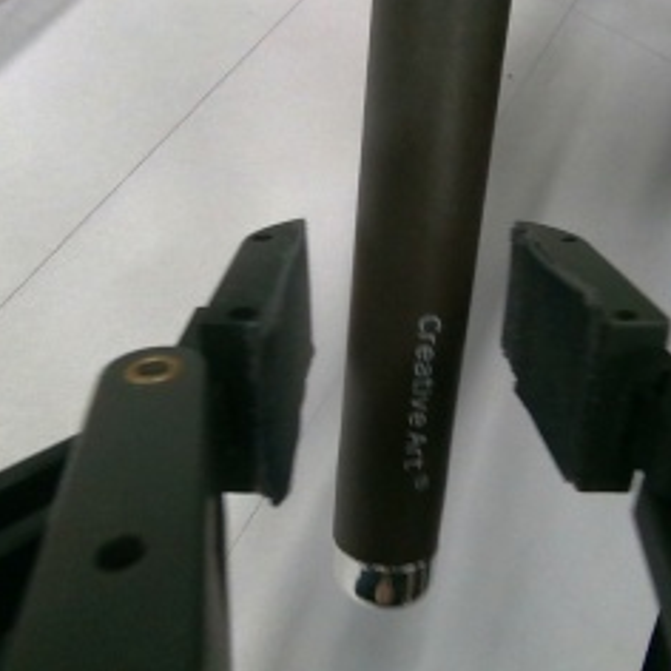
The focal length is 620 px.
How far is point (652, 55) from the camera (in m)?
0.260
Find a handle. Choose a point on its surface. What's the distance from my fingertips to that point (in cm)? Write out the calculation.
Where the fingertips would meet: pixel (394, 306), depth ≈ 10.8 cm
Handle: pixel (425, 206), depth ≈ 8.7 cm
Forward = object depth − fingertip depth = 8.7 − 10.8 = -2.1 cm
Right of the fingertips ≈ 0.3 cm
Down from the fingertips ≈ -1.3 cm
Distance = √(forward² + right² + down²) = √((-2.1)² + 0.3² + (-1.3)²) = 2.5 cm
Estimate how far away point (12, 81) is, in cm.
20.6
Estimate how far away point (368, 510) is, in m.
0.102
